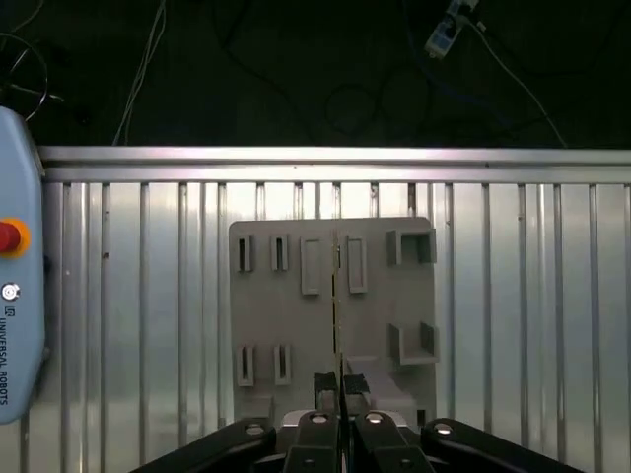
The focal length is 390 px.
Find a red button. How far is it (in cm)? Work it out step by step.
Pixel: (10, 234)
Edges: (10, 224), (10, 251)
Span in pixels = 251 − 224 = 27 px
Real span ≈ 2.5 cm
Depth = focal length × real span ÷ span in pixels = 390 × 2.5 ÷ 27 = 36.1 cm
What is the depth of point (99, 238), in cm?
39.9
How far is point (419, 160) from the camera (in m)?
0.411
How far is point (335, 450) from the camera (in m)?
0.094
